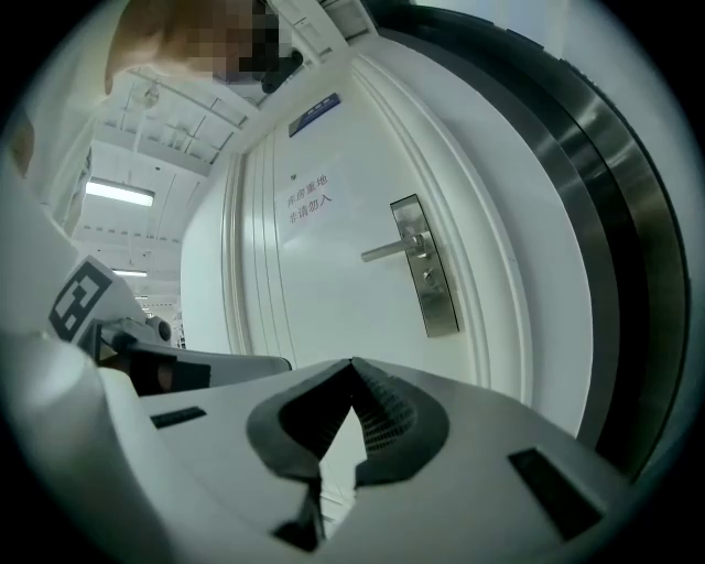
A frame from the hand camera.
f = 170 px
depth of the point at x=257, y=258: 26.1 in
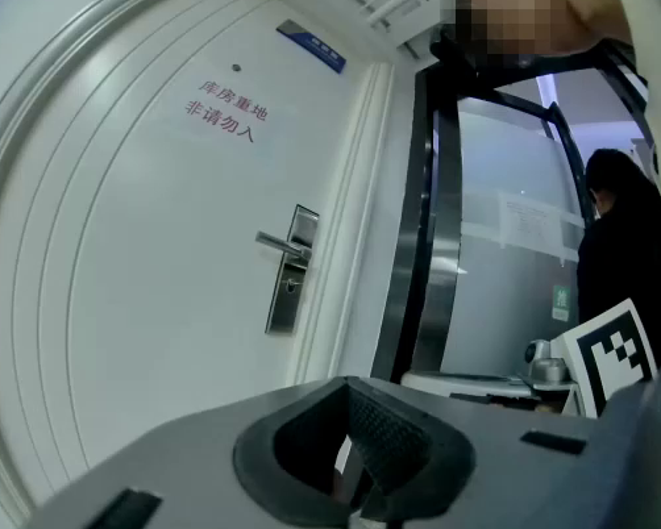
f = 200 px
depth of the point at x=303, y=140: 21.0 in
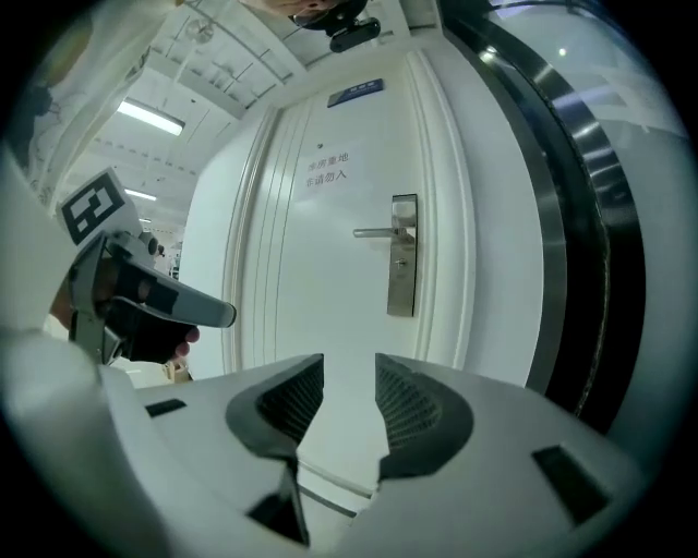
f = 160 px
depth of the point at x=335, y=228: 21.0 in
